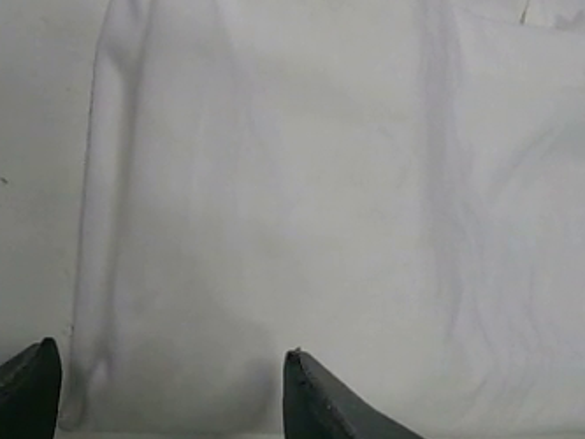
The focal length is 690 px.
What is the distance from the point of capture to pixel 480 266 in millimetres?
240

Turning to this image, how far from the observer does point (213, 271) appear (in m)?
0.161

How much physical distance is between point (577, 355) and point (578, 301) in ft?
0.071

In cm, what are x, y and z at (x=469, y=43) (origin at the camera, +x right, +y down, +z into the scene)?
(6.0, -6.1, 25.6)

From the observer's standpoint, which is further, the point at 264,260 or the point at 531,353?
the point at 531,353

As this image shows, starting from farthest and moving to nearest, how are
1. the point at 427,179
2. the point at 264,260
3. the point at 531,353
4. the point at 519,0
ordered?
the point at 519,0 → the point at 531,353 → the point at 427,179 → the point at 264,260

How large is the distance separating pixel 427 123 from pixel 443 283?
4.7 cm

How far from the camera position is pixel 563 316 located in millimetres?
267

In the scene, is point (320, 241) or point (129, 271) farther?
point (320, 241)

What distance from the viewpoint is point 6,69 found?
0.478 feet

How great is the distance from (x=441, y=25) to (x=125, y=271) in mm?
143

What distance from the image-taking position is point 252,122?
0.554ft

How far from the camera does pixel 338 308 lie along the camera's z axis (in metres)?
0.179

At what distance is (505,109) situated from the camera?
0.857ft

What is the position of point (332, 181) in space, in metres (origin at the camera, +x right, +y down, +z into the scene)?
(0.010, -0.009, 0.183)

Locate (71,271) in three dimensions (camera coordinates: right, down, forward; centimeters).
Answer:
(-5.0, 1.2, 15.1)

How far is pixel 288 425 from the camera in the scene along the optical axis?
5.39 inches

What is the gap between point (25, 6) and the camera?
0.150 metres

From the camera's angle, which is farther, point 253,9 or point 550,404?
point 550,404

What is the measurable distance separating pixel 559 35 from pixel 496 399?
13.6 centimetres

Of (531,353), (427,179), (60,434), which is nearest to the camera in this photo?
(60,434)

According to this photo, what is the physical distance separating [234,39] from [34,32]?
1.84 inches

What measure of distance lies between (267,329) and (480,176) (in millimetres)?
116
